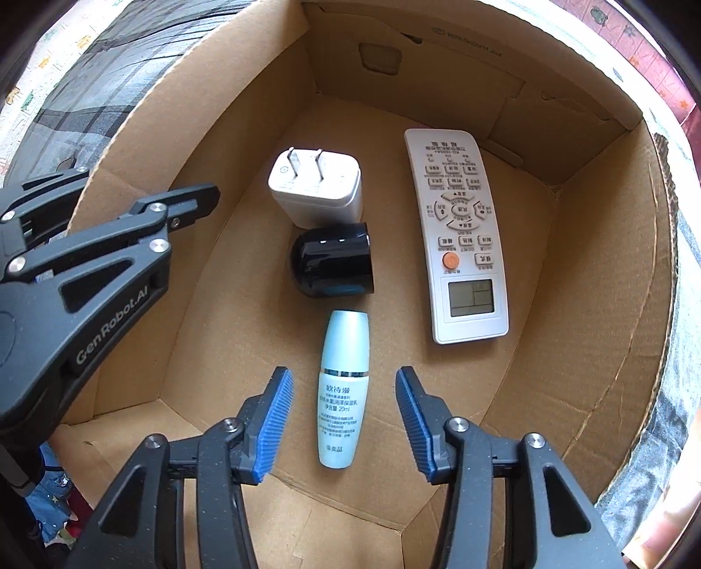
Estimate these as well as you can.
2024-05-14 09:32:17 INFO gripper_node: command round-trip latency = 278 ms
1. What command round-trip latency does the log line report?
278 ms
2. Which is closer to where the photo was taken from, pixel (x=432, y=228) or pixel (x=215, y=441)?
pixel (x=215, y=441)
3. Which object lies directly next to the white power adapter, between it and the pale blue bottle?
A glossy black, rounded cylindrical object lies next to the power adapter.
4. I'd like the distance from the camera to the pale blue bottle at (x=343, y=390). A rough figure will do. Write numbers in words.
one hundred thirty millimetres
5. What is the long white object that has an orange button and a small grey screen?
It is a remote control.
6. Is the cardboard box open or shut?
The cardboard box is open.
